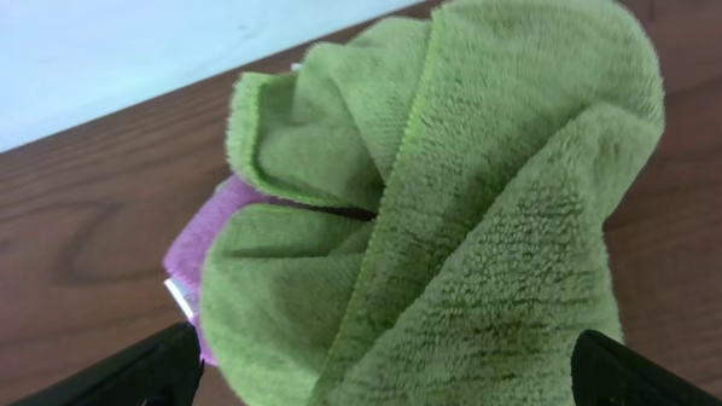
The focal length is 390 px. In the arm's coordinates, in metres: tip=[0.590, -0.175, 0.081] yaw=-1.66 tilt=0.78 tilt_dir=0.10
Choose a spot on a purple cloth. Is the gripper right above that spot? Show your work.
Purple cloth: at (234, 195)
Spot straight below the gripper: (391, 358)
Gap right in the image ≈ -0.062 m
Gap up in the image ≈ 0.057 m
Image right, in the arm's axes = (cos(yaw), sin(yaw)) = (cos(-1.66), sin(-1.66)) = (-0.089, -0.996)
Image up, in the arm's axes = (-sin(yaw), cos(yaw)) = (0.996, -0.089)
Move = gap right × image right + gap up × image up = -0.062 × (-0.089, -0.996) + 0.057 × (0.996, -0.089) = (0.062, 0.057) m
Goal = tip + move = (0.590, -0.175) + (0.062, 0.057) = (0.652, -0.118) m
Length of the move = √(0.062² + 0.057²) = 0.084 m
Lined up (within 0.02 m)? 0.084 ≥ 0.02, so no
